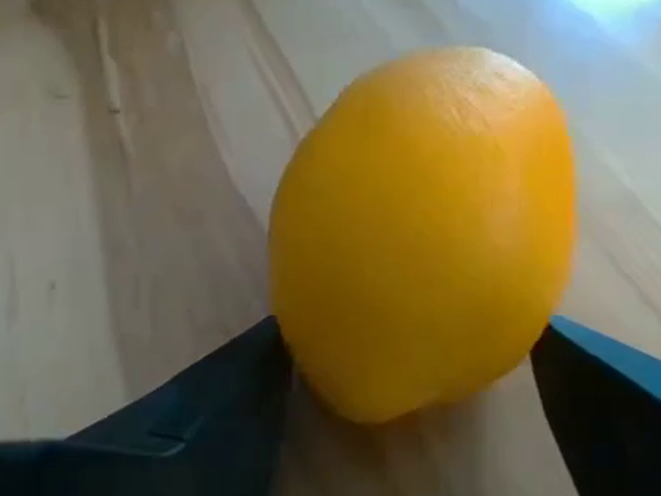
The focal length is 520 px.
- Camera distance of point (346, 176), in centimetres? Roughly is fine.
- 8 centimetres
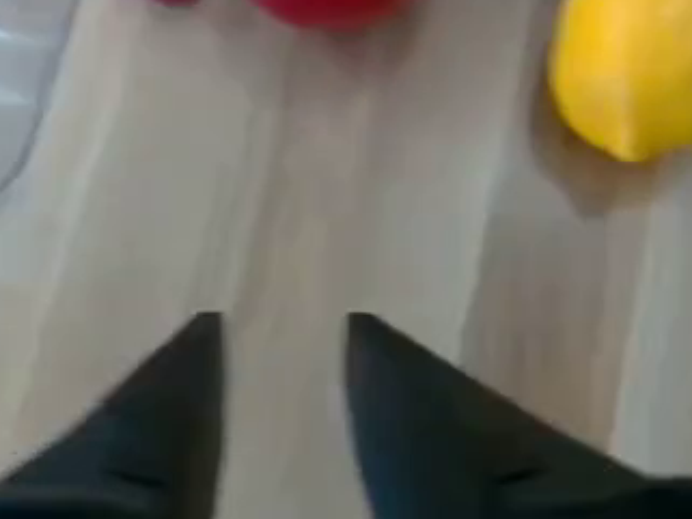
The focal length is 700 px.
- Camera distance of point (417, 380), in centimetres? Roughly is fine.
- 8 centimetres
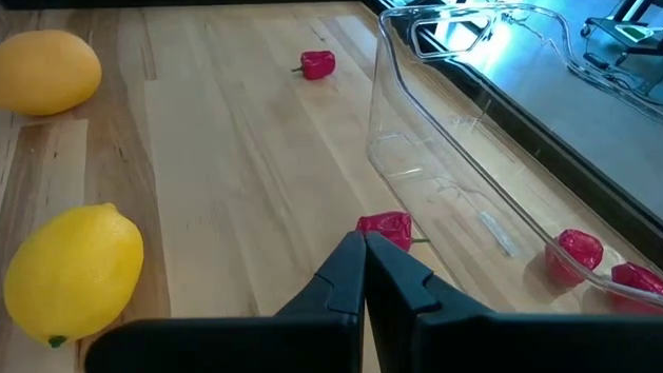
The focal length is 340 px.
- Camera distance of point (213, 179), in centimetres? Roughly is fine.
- 25 centimetres
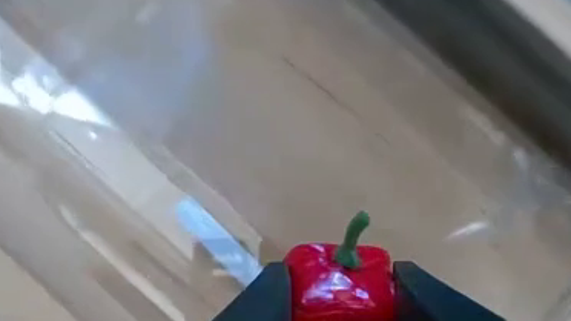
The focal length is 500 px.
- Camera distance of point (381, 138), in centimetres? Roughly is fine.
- 17 centimetres
